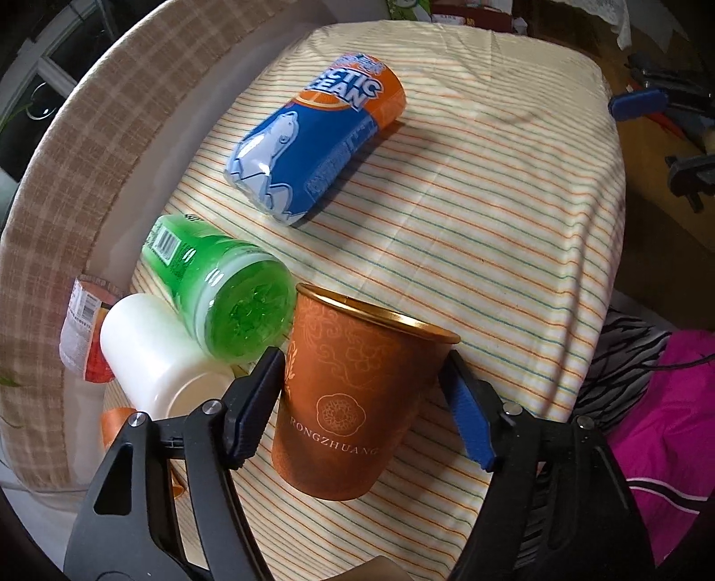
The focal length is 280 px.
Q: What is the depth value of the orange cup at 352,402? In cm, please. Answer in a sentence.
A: Seen from the camera, the orange cup at 352,402 lies at a depth of 8.4 centimetres.
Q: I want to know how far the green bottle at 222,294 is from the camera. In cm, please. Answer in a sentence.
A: The green bottle at 222,294 lies at roughly 11.8 centimetres from the camera.
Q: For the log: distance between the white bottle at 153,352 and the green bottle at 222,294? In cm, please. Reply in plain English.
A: Straight-line distance, the white bottle at 153,352 to the green bottle at 222,294: 6.3 centimetres.
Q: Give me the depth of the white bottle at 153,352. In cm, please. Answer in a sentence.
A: The camera's distance to the white bottle at 153,352 comes out to 12.1 centimetres.
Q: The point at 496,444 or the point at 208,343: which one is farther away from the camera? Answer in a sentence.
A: For the point at 496,444 versus the point at 208,343, the deeper object is the point at 208,343.
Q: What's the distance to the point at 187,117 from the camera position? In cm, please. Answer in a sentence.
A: The distance between the lens and the point at 187,117 is 24.7 centimetres.
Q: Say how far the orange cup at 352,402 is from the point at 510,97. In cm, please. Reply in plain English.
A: Straight-line distance, the orange cup at 352,402 to the point at 510,97: 24.7 centimetres.
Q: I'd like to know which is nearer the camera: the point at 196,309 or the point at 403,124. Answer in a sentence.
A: Between the point at 196,309 and the point at 403,124, the one that comes first in depth is the point at 196,309.
